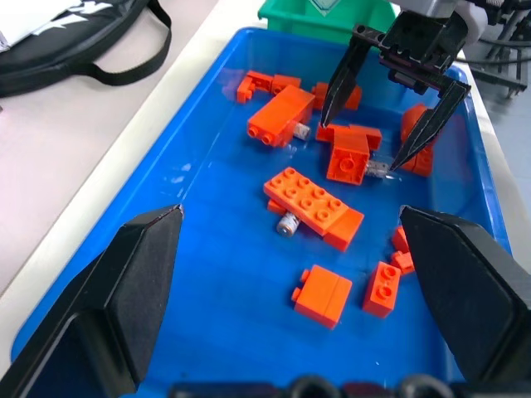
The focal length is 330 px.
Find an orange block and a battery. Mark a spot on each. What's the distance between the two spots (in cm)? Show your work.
Orange block: pixel (348, 158), depth ≈ 26.6 cm
Battery: pixel (377, 168), depth ≈ 28.1 cm
Gap across the image ≈ 3.0 cm
Depth gap = 28.1 - 26.6 = 1.5 cm
Straight-line distance = √(gap across the image² + depth gap²) = √(3.0² + 1.5²) = 3.4 cm
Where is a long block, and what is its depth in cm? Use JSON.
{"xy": [314, 205], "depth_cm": 24.0}
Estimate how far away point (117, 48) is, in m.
0.392
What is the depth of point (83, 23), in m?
0.369
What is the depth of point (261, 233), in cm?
24.8
